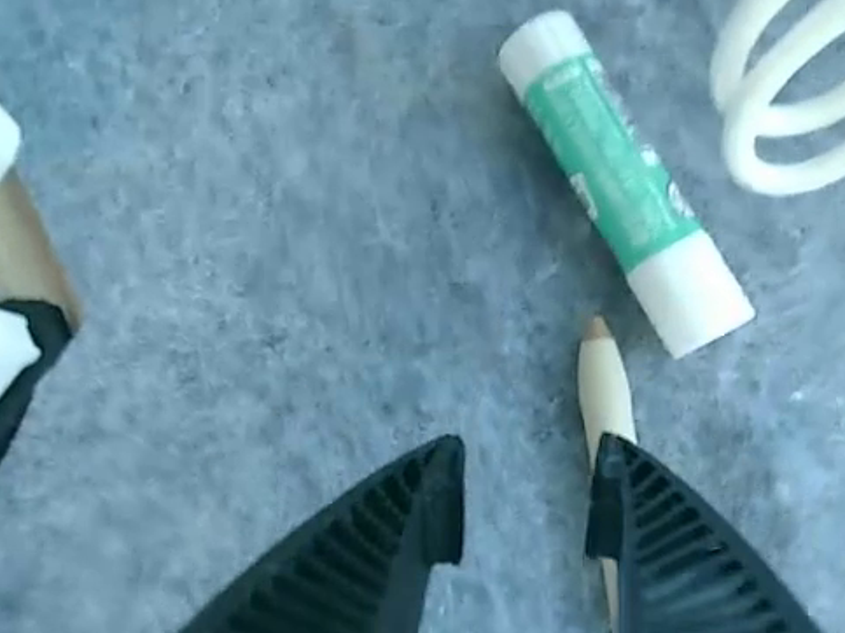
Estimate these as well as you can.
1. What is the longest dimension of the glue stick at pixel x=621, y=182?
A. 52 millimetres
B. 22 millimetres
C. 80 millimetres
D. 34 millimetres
C
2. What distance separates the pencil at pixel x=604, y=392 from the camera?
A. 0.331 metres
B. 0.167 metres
B
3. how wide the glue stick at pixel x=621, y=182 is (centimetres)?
1.9 centimetres
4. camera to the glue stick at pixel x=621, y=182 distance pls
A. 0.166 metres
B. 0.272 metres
A
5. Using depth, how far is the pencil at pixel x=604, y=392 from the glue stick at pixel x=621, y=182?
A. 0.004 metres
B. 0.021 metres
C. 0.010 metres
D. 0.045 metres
D
